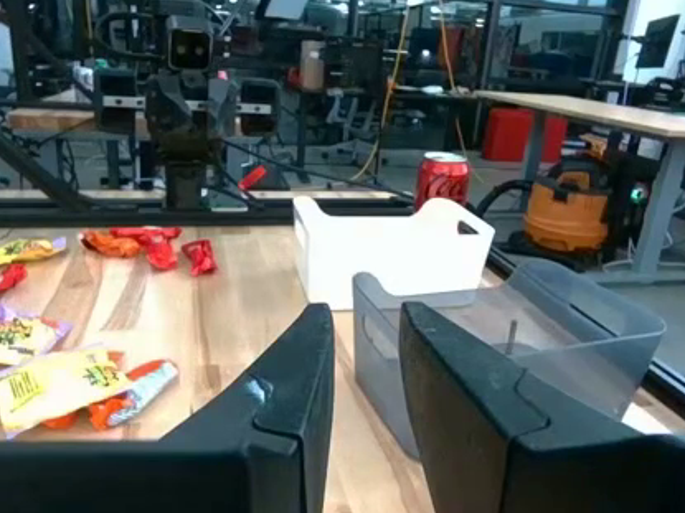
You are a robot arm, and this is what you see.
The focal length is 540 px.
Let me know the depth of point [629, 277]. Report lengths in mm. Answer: 2853 millimetres, roughly.
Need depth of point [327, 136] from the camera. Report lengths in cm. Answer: I'd estimate 408.5 centimetres.
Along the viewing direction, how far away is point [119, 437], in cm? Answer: Depth: 34.2 centimetres.
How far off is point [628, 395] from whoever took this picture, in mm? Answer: It's about 383 millimetres away.
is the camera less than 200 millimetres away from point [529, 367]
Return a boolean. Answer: false
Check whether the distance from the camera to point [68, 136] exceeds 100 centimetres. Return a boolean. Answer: true
